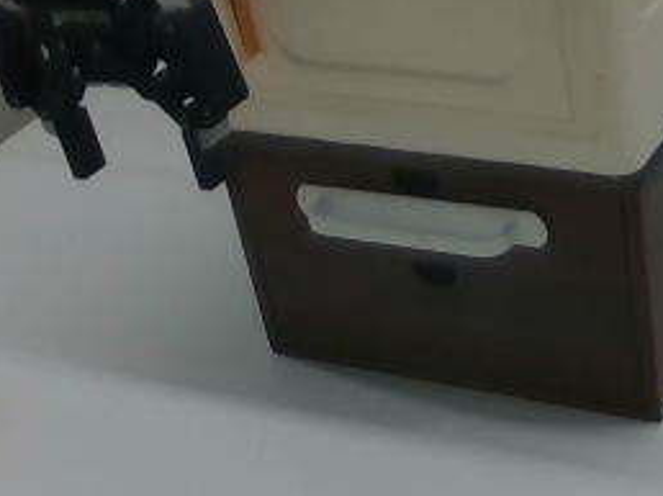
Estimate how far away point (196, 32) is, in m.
0.790
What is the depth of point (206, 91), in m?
0.797
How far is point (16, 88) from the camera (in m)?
0.863
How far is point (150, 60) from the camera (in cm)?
81.9
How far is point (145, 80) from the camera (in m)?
0.807
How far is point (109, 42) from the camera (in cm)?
80.6
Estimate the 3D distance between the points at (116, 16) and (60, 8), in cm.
3.0
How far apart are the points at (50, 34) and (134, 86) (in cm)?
5.9
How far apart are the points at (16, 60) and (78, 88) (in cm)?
3.6
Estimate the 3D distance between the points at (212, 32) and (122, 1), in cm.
4.7
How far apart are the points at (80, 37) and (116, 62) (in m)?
0.028
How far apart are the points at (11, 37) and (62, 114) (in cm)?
5.0
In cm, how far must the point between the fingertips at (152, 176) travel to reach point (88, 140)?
4.7
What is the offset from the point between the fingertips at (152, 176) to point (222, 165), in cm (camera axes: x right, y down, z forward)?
4.5, -0.3, -3.2
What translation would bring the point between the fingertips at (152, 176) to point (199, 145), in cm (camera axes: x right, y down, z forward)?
3.4, -1.3, -4.2
